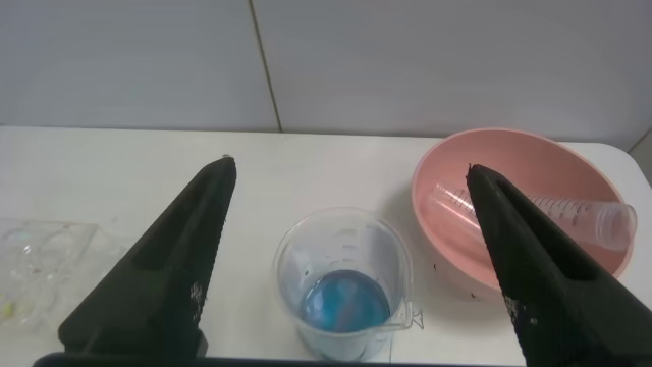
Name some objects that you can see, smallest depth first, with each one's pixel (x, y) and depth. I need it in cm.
clear plastic container: [611, 225]; 23.2 cm
pink bowl: [536, 164]; 28.5 cm
clear plastic container: [47, 268]; 31.5 cm

